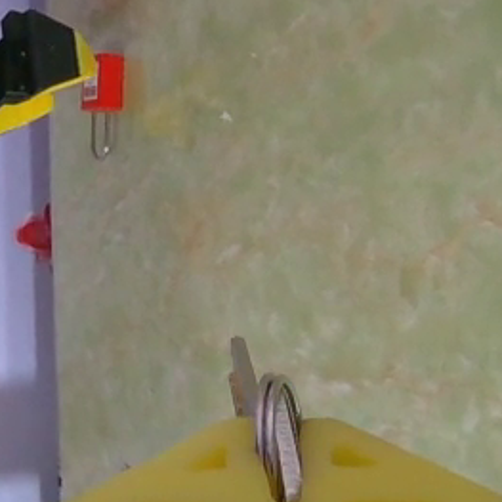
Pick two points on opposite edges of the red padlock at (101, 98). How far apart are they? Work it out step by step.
Real span ≈ 9.3 cm
Endpoints: (99, 159), (104, 54)
Span in pixels = sqrt((104 - 99)^2 + (159 - 54)^2) = 105 px
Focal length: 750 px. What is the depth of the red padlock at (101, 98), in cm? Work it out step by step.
Distance = focal length * real span / span in pixels = 750 * 9.3 / 105 = 66.4 cm
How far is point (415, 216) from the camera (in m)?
0.354
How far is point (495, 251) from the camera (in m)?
0.317
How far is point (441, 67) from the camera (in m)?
0.345
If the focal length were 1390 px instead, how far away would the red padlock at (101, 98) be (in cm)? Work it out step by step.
Distance = focal length * real span / span in pixels = 1390 * 9.3 / 105 = 123.1 cm
